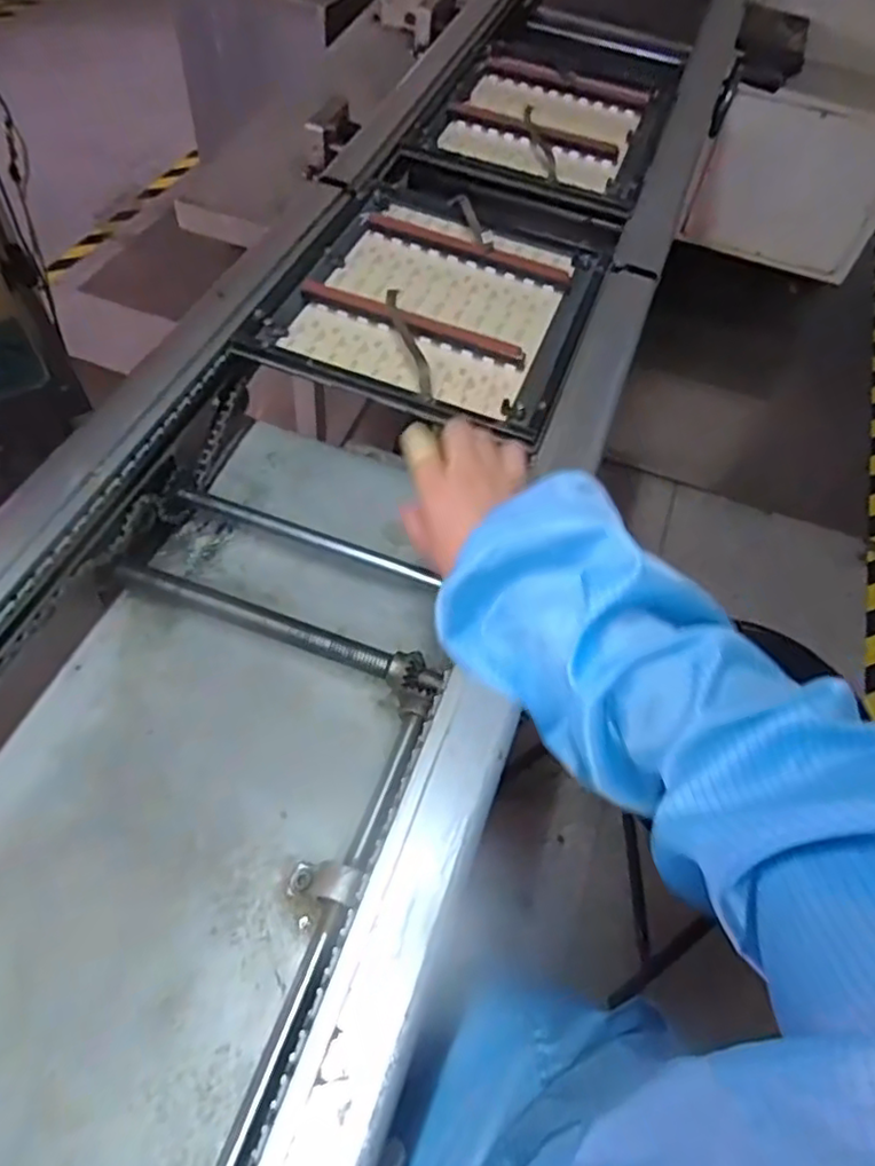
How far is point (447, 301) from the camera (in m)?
0.641
